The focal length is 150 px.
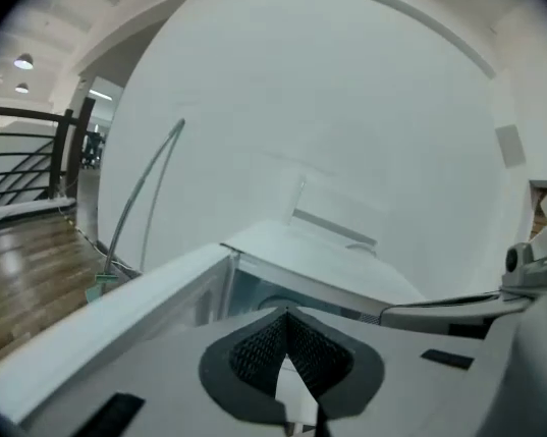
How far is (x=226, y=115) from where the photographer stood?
21.14 inches

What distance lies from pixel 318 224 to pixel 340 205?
97 mm

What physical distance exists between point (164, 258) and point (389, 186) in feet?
3.37

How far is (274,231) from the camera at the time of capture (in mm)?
356

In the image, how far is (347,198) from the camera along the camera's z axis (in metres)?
0.47

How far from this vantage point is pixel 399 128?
42.2cm

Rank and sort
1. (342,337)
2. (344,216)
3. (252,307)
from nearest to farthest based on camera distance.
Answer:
1. (342,337)
2. (252,307)
3. (344,216)

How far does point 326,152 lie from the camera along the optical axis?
488mm

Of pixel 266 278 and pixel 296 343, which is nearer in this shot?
pixel 296 343

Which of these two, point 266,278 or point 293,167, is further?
point 293,167

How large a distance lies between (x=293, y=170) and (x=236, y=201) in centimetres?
23.2

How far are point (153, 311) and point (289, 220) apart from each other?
0.46 meters

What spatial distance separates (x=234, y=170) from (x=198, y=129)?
254 mm

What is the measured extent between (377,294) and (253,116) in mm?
640

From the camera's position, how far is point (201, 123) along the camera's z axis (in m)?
0.56

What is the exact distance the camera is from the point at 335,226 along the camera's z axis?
1.581ft

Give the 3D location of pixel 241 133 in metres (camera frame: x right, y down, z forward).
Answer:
(-0.118, -0.313, 0.534)

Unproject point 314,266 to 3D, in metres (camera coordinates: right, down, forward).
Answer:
(0.065, 0.077, 0.233)

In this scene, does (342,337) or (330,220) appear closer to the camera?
(342,337)

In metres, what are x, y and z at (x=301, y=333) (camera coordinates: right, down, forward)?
(0.016, 0.071, 0.079)

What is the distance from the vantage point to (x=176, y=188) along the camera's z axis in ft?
2.01

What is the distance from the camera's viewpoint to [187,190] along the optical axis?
0.60 meters

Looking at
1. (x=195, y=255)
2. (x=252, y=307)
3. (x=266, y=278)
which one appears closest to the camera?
(x=195, y=255)
